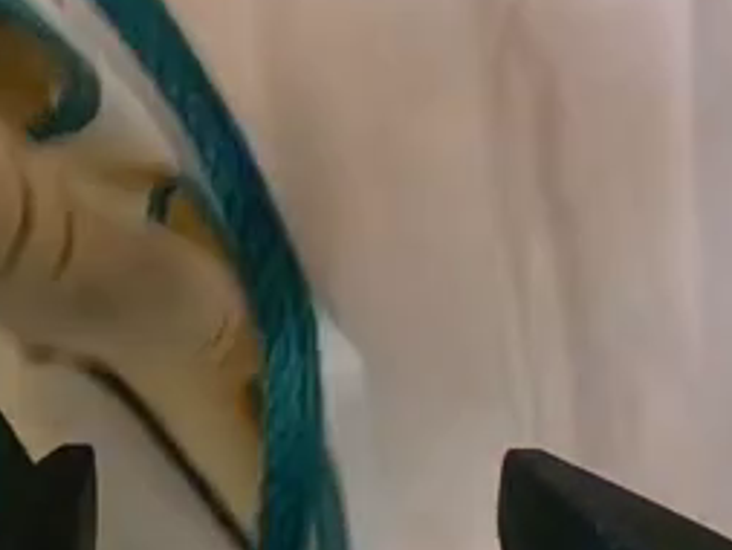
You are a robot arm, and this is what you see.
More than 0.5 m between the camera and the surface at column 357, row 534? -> No.
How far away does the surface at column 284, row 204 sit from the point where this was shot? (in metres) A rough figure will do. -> 0.23 m.
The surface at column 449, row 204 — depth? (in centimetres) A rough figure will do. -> 22 cm.
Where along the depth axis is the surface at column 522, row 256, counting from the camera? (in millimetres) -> 225 mm.
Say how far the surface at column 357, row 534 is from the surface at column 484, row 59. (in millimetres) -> 124 mm.
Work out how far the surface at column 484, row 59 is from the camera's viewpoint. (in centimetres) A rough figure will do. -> 21 cm.
